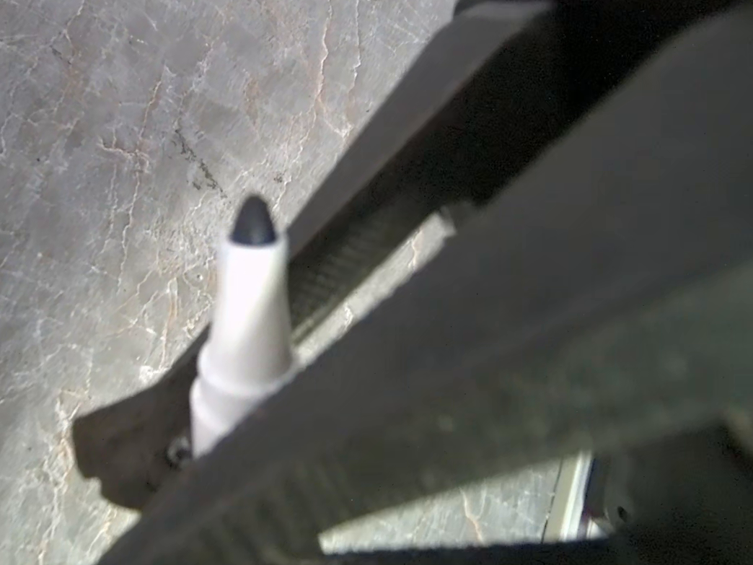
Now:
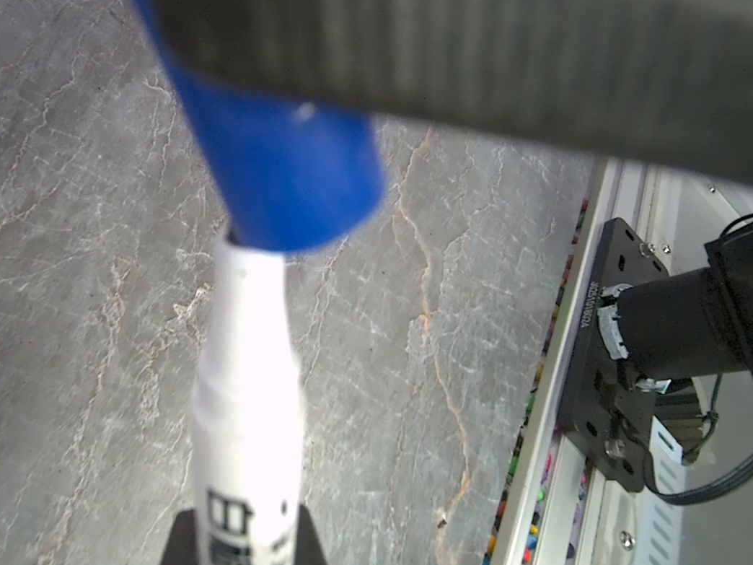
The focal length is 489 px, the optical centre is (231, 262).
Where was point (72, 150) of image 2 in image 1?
[3, 251]
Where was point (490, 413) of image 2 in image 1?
[514, 514]
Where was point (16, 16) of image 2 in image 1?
out of view
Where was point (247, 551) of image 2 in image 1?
moved
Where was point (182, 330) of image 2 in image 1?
hidden
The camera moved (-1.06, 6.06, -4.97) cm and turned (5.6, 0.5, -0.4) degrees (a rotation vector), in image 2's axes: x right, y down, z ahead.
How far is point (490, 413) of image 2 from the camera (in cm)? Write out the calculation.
In image 1: (514, 514)
Lens distortion: small, but non-square pixels can throw off triangulation
Estimated depth: about 28.2 cm
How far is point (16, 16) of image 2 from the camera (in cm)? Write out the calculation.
In image 1: out of view, so can't triangulate
Estimated depth: about 23.2 cm
